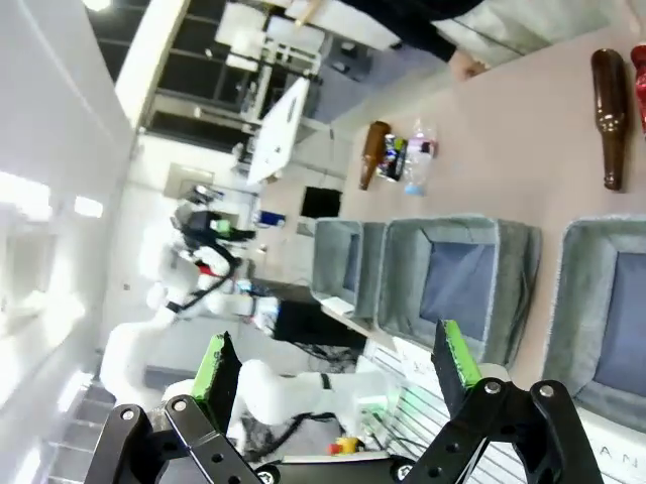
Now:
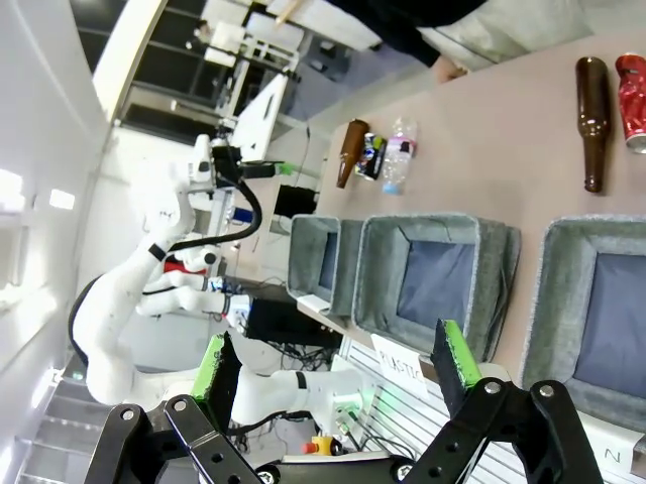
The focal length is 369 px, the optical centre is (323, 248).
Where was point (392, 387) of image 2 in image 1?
[416, 389]
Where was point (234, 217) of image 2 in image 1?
[261, 220]
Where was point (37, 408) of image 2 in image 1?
[66, 412]
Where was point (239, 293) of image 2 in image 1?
[266, 296]
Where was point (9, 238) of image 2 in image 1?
[35, 247]
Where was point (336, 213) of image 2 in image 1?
[359, 215]
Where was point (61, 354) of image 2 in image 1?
[90, 358]
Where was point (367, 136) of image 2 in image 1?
[388, 138]
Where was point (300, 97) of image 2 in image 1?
[323, 99]
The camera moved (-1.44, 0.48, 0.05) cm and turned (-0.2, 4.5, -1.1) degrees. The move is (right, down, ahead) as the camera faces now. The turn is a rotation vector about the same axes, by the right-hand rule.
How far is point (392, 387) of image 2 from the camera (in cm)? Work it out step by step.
In image 1: (416, 389)
Lens distortion: too large to triangulate
Depth by eye ≈ 88.6 cm
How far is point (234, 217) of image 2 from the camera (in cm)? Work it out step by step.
In image 1: (261, 220)
Lens distortion: small
Without the rotation = (261, 220) rotated by (0.2, -4.5, 1.1) degrees = (231, 217)
Shift in x = 231 - 234 = -3 px, too small to triangulate
Depth by eye ≈ 191.4 cm
